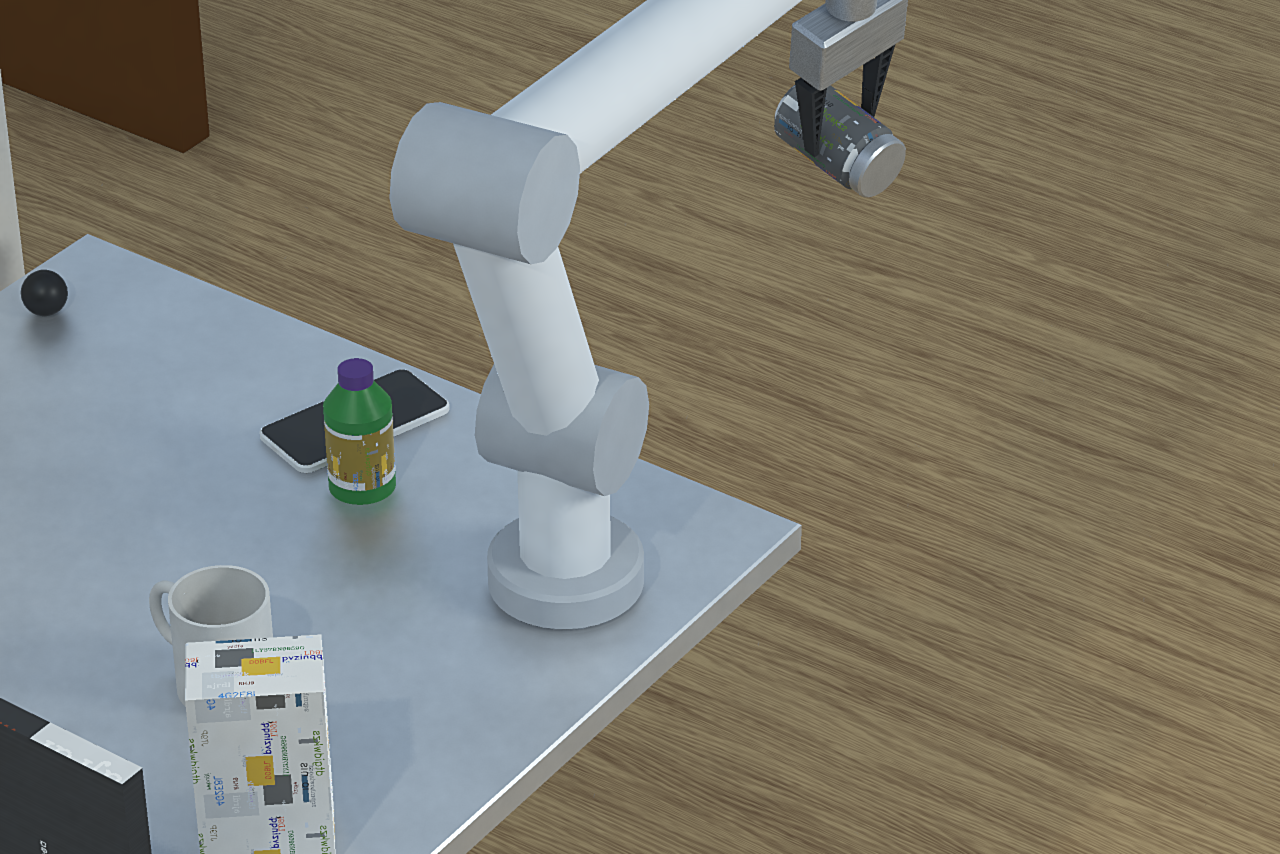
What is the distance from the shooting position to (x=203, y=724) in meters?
2.789

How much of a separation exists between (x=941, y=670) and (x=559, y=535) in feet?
4.854

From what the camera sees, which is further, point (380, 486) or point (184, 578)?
point (380, 486)

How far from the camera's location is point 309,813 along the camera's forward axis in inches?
112.09

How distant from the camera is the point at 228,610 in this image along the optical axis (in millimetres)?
3056

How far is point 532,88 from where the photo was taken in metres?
2.875

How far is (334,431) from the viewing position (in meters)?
3.215

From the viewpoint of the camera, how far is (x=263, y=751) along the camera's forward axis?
9.214 ft

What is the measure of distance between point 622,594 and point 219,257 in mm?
2226

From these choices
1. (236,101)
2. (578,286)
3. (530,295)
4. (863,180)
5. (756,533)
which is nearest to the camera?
(530,295)

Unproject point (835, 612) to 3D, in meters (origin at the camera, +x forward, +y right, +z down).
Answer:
(4.579, 0.235, 0.223)

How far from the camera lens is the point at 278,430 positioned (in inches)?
131.01

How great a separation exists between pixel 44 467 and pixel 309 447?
0.754 ft

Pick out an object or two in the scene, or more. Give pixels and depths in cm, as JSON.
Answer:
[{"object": "ball", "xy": [44, 292], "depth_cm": 346.3}, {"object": "box", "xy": [260, 746], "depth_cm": 280.5}]

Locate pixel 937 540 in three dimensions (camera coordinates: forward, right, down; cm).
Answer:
(469.4, 36.7, 14.0)

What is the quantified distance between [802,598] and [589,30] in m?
1.419

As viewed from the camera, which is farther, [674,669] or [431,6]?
[431,6]

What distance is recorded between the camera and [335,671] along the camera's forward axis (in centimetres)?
306.8
